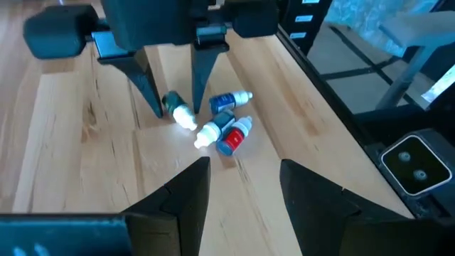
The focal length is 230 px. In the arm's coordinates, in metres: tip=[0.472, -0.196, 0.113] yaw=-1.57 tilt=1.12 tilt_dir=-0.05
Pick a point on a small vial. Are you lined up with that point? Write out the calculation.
Small vial: at (178, 109)
Where the gripper would land, going straight down: (230, 239)
Offset right in the picture ≈ -0.055 m
Offset up in the picture ≈ 0.111 m
Picture right, in the arm's axes = (cos(yaw), sin(yaw)) = (cos(-1.57), sin(-1.57)) = (0.001, -1.000)
Picture up, in the arm's axes = (-sin(yaw), cos(yaw)) = (1.000, 0.001)
Move = offset right × picture right + offset up × picture up = -0.055 × (0.001, -1.000) + 0.111 × (1.000, 0.001) = (0.111, 0.055) m
New position = tip + move = (0.472, -0.196) + (0.111, 0.055) = (0.583, -0.141) m
Distance to move = √(0.111² + 0.055²) = 0.124 m
Lined up (within 0.02 m)? 0.124 ≥ 0.02, so no
